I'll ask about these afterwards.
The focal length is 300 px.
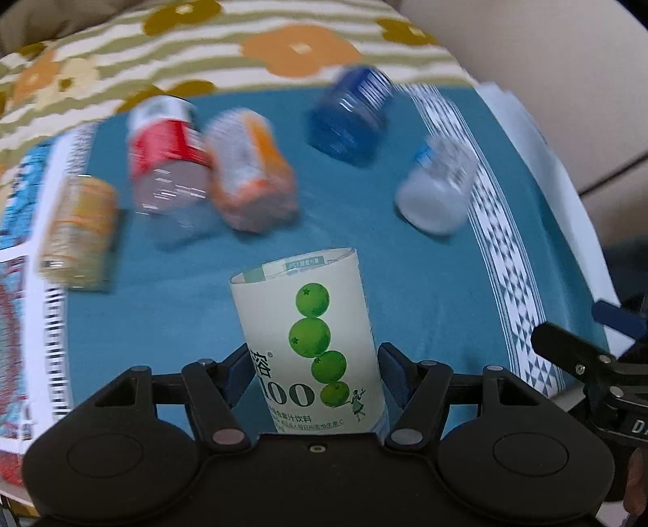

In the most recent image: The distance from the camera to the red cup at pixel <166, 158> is 17.8 centimetres.
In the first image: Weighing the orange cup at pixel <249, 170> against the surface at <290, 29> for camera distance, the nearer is the orange cup at pixel <249, 170>.
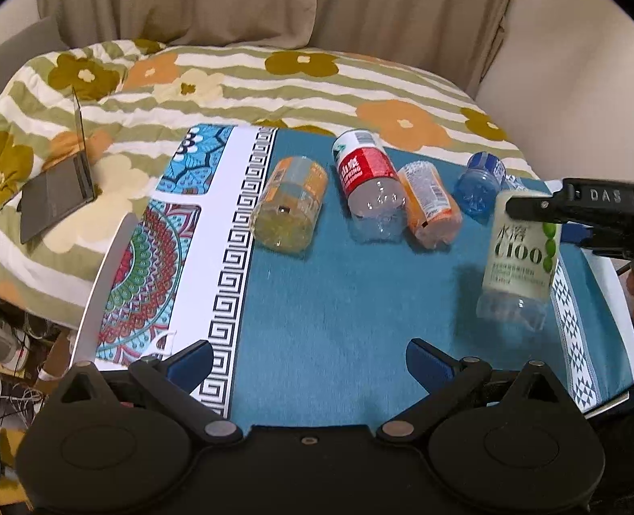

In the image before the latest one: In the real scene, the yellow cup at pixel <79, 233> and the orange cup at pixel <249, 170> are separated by 13.3 centimetres, point to point.
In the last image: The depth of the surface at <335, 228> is 31.8 centimetres.
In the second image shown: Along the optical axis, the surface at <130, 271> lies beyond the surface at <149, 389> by 17.3 centimetres.
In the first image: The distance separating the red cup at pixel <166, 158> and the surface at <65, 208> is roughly 8.8 centimetres.
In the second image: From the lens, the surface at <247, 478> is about 4.4 centimetres away.
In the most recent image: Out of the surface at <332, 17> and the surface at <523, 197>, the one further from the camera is the surface at <332, 17>.
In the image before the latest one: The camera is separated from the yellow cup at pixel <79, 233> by 16.4 centimetres.
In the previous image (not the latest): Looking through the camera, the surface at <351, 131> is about 23.3 centimetres away.
